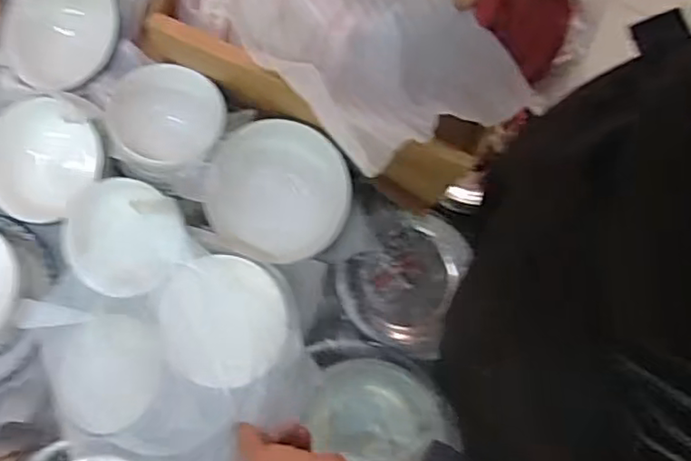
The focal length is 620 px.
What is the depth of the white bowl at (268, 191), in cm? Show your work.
Edge pixels: (202, 191), (353, 191)
Real size: about 16.1 cm
Apparent size = 353 - 202 = 151 px
Distance from the camera = focal length * real size / apparent size = 620 * 16.1 / 151 = 66.1 cm
